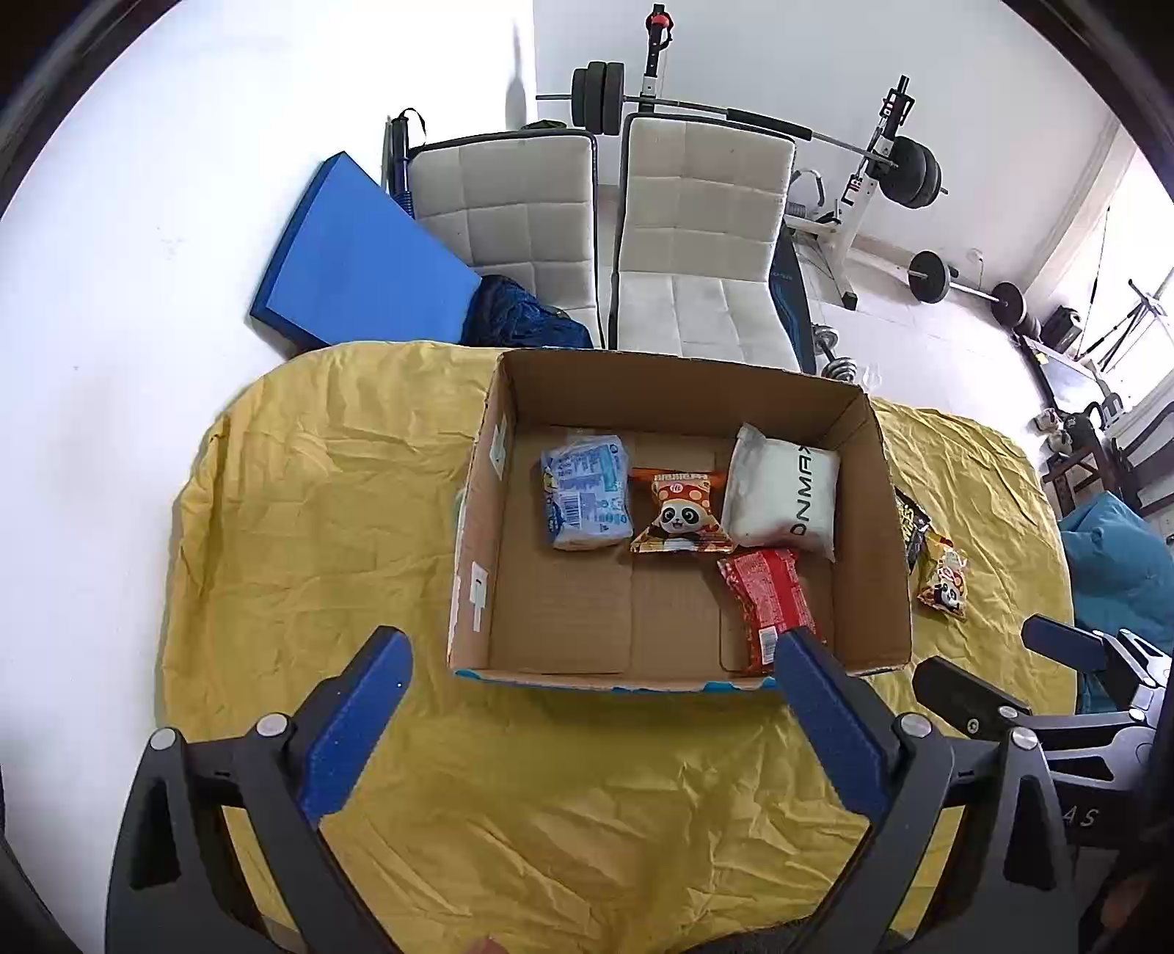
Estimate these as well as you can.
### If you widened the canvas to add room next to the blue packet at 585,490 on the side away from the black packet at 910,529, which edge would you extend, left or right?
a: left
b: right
a

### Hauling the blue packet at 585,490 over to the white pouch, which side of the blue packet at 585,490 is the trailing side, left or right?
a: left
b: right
a

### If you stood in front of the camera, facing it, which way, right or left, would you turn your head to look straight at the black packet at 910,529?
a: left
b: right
a

